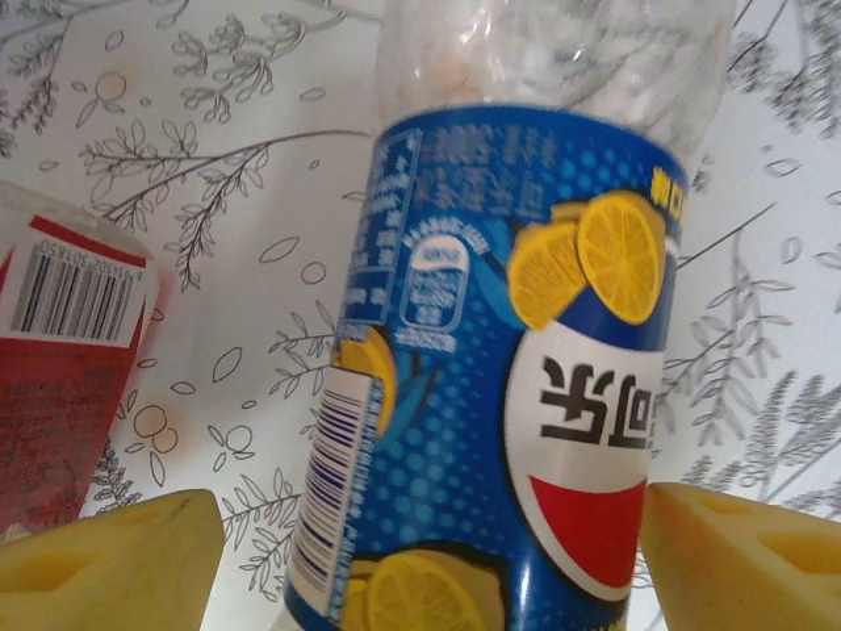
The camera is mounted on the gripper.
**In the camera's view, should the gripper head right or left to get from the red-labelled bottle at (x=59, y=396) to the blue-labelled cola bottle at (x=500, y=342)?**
right

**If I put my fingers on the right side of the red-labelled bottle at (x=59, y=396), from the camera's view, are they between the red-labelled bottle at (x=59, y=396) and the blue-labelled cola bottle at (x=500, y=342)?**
yes

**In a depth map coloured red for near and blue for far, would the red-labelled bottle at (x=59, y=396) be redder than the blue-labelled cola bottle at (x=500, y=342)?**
no

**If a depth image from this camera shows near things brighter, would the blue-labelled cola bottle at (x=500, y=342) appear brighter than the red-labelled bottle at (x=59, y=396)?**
yes

